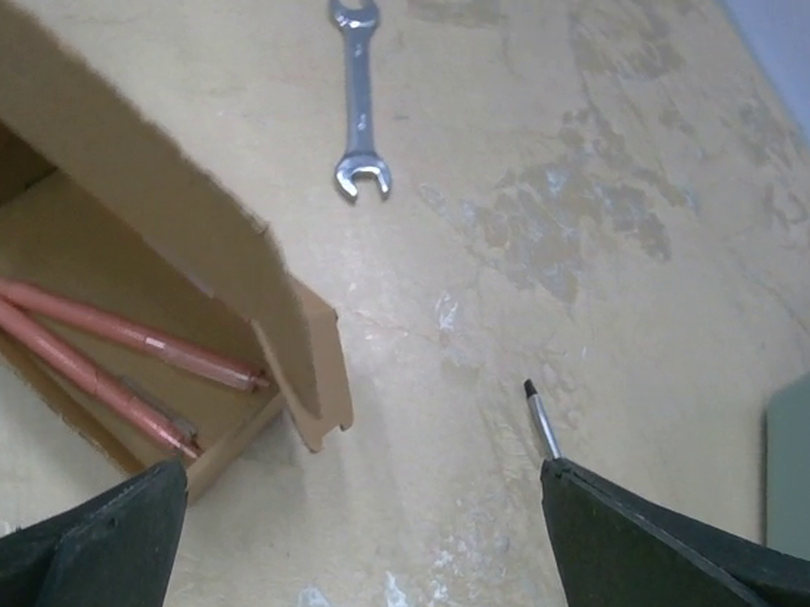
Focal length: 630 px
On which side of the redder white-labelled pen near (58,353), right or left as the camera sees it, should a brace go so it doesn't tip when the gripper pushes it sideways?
Left.

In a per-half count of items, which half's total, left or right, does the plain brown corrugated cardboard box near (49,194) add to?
Left.

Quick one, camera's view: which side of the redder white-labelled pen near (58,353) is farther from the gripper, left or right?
Left.

